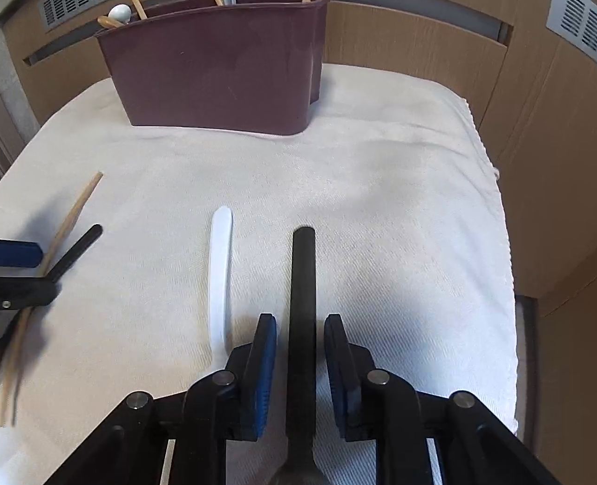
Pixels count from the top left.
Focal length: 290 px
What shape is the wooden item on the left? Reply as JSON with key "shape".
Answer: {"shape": "long thin stick"}
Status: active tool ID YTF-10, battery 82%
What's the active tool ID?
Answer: YTF-10
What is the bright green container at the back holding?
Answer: The container is maroon, not bright green, and it holds some sticks or utensils.
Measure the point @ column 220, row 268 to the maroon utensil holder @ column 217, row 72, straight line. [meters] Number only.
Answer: 0.138
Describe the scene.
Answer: A black gripper is open around a dark, long-handled item lying on a white cloth. Other slender items, including a white one and a wooden stick, lie nearby, with part of a second gripper at the left. A container with sticks in it stands at the back, in front of wood-look panels.
